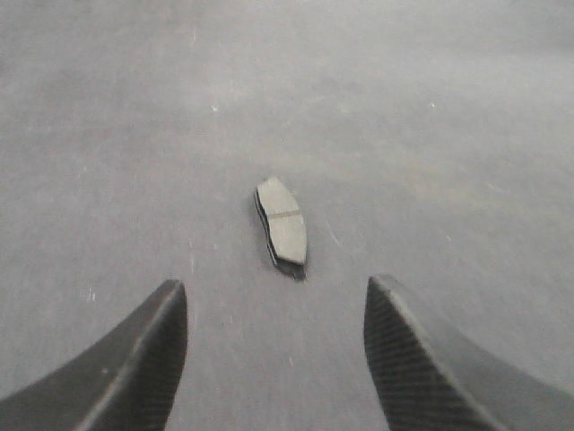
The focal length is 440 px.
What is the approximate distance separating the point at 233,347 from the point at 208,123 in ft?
0.87

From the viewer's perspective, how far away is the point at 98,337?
0.31 meters

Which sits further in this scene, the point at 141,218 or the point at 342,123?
the point at 342,123

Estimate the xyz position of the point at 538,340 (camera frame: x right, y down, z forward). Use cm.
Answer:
(20.6, 11.3, 34.6)

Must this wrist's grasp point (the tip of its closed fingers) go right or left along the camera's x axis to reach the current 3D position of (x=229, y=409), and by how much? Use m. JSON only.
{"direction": "left", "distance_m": 0.030}

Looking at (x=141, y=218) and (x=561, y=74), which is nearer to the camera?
(x=141, y=218)

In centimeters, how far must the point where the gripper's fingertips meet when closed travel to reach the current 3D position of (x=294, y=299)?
23.6

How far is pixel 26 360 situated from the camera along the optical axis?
0.30 meters

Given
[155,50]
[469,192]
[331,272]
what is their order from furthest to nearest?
[155,50]
[469,192]
[331,272]

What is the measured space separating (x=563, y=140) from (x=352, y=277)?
36.3cm

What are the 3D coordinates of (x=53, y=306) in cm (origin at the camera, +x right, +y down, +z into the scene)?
(-16.3, 8.1, 32.7)

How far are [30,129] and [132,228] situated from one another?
180 mm

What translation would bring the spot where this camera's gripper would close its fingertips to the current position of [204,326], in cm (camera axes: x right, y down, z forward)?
(-5.2, 6.6, 20.7)

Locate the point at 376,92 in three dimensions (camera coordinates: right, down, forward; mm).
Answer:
(133, -137, 579)

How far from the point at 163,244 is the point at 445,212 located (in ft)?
0.88

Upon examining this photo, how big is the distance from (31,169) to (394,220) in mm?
347

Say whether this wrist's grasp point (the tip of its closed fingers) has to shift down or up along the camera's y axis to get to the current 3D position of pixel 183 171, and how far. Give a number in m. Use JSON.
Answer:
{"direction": "up", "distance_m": 0.054}

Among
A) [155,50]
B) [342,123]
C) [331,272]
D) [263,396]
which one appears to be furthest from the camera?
[155,50]

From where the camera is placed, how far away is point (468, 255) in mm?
398

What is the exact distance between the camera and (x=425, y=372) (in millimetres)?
82

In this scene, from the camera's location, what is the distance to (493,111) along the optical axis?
572 millimetres

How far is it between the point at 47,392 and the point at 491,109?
0.62m

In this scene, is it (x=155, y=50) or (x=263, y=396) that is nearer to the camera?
(x=263, y=396)

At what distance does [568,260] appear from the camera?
1.329 feet

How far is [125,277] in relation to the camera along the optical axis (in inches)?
13.76

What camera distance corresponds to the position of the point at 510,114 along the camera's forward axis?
0.57m

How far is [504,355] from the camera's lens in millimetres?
335
